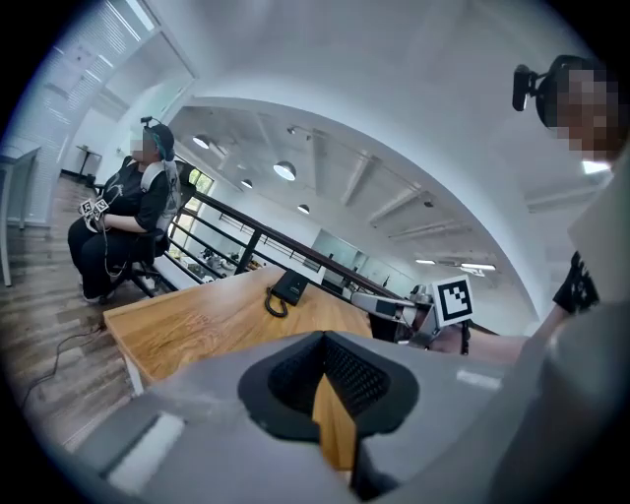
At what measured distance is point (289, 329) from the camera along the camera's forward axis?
16.61 inches

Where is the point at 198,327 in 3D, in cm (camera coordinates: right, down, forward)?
(-25.6, 15.5, 24.7)

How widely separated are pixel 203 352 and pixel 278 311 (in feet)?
0.92

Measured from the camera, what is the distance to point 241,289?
47.4cm

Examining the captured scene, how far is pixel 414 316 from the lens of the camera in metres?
0.19

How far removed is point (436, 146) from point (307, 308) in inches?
64.35

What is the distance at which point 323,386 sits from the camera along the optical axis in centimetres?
27.8

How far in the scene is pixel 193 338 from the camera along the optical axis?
218 millimetres

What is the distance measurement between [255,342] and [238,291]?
0.20m

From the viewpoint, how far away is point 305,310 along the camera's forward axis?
0.59 metres

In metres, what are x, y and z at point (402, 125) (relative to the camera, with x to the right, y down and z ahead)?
(0.708, -1.102, 0.928)

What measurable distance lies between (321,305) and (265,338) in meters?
0.40

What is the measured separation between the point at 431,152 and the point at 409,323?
1481 mm

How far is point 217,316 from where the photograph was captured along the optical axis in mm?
308

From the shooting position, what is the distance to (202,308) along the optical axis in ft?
0.98

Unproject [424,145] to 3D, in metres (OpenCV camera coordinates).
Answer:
(0.899, -0.933, 0.933)

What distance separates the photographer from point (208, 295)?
350 millimetres
